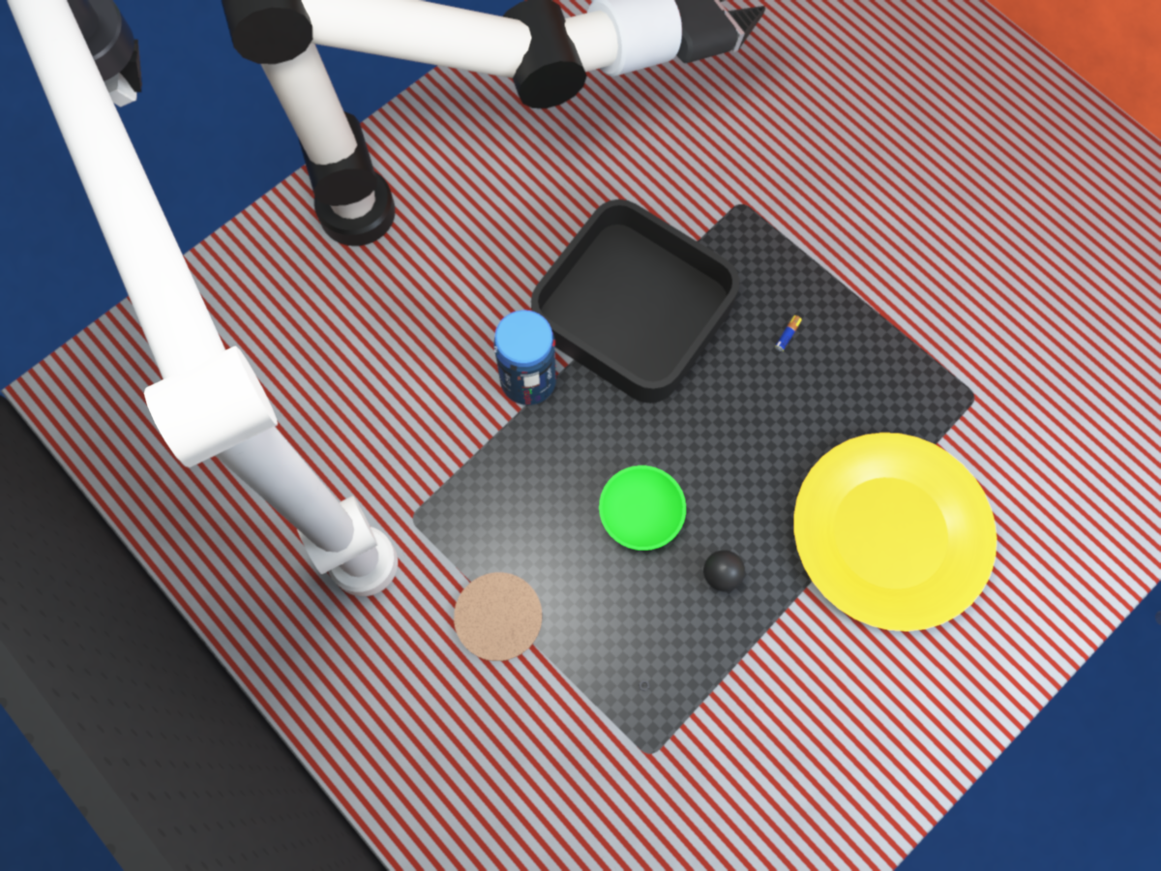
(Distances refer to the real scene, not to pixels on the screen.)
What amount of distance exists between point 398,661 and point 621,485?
0.295 metres

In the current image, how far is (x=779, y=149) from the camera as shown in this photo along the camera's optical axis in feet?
4.212

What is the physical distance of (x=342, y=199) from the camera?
1.150m

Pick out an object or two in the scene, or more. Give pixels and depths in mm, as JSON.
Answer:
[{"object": "jar", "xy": [525, 357], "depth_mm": 1061}, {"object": "bowl", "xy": [642, 507], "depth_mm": 1141}]

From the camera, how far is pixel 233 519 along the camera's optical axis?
3.735 feet

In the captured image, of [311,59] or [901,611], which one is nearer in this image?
[311,59]

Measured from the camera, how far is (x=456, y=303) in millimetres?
1218

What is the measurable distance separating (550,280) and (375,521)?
325mm

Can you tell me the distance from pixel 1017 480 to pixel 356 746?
2.463 feet

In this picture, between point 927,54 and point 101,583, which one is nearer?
point 101,583

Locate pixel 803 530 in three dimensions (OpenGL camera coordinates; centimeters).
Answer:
(23.4, -10.0, -112.2)

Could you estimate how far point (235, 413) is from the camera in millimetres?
617

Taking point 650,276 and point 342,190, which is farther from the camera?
point 650,276

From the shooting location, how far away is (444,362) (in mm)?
1196

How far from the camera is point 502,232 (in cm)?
124.6

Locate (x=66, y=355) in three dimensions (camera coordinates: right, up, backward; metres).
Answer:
(-0.575, 0.089, -1.194)

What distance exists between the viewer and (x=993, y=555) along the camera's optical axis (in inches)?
43.84

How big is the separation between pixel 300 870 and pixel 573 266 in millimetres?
703
